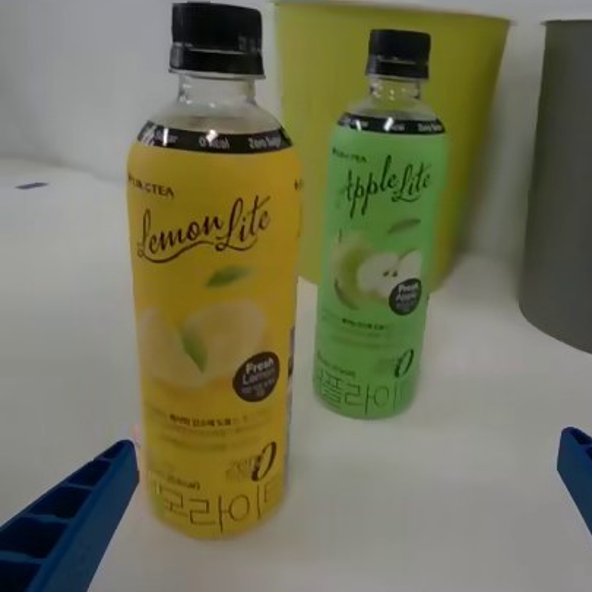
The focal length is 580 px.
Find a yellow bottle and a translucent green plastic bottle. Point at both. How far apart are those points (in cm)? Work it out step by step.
Yellow bottle: pixel (212, 200), depth ≈ 18.4 cm
Translucent green plastic bottle: pixel (388, 164), depth ≈ 27.2 cm
Difference across the image ≈ 6.9 cm
Depth difference = 27.2 - 18.4 = 8.8 cm
Distance = √(difference across the image² + depth difference²) = √(6.9² + 8.8²) = 11.2 cm
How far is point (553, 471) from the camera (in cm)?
30.5
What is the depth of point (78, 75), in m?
0.753
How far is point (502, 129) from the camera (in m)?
0.562
